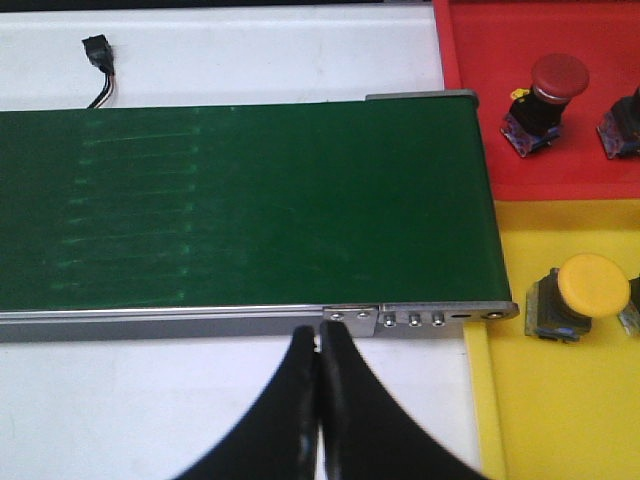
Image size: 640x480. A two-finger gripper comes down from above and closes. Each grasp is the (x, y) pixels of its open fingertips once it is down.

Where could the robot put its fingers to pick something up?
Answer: [[508, 84], [585, 117]]

